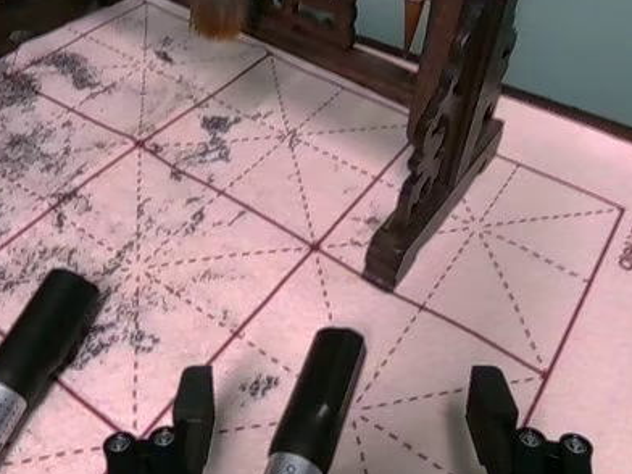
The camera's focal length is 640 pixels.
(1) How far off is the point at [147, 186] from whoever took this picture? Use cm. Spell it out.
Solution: Twenty-eight centimetres
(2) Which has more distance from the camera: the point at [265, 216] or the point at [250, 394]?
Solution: The point at [265, 216]
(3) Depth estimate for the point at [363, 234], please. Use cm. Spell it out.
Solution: Twenty-seven centimetres
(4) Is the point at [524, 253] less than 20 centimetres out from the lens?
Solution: No
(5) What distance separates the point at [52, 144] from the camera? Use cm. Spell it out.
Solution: Thirty centimetres
